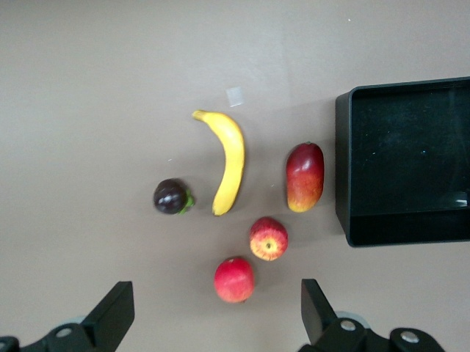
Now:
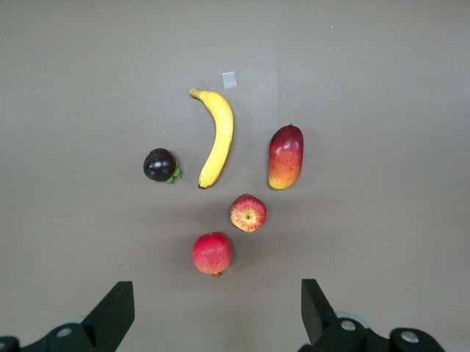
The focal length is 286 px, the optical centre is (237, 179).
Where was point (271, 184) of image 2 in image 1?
[291, 207]
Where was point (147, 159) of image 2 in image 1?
[155, 194]
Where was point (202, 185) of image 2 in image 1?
[217, 213]
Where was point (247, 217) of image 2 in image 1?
[268, 246]
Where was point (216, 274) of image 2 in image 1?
[240, 301]
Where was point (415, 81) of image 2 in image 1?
[452, 74]
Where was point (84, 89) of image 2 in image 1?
[80, 123]
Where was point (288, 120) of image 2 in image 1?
[304, 136]
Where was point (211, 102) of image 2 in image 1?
[217, 124]
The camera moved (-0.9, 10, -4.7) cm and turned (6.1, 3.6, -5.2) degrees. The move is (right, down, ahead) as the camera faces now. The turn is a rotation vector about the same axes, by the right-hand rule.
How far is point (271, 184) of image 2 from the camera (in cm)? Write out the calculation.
In image 1: (291, 207)
Lens distortion: small
With the camera's turn undone = (291, 207) rotated by (-6.1, -3.6, 5.2) degrees = (269, 242)
Disparity in y = 242 − 184 = 58 px
Pixels from centre = 242 − 179 = 63 px
Depth = (focal length × move down − pixels from centre × move ahead) / disparity = (286 × 10 − 63 × (-4.7)) / 58 = (2860 − (-296.1)) / 58 = 3156.1 / 58 = 54.4 cm
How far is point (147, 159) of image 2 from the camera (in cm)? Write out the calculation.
In image 1: (155, 194)
Lens distortion: small
With the camera's turn undone = (155, 194) rotated by (-6.1, -3.6, 5.2) degrees = (132, 217)
Disparity in y = 217 − 159 = 58 px
Pixels from centre = 217 − 179 = 38 px
Depth = (focal length × move down − pixels from centre × move ahead) / disparity = (286 × 10 − 38 × (-4.7)) / 58 = (2860 − (-178.6)) / 58 = 3038.6 / 58 = 52.4 cm
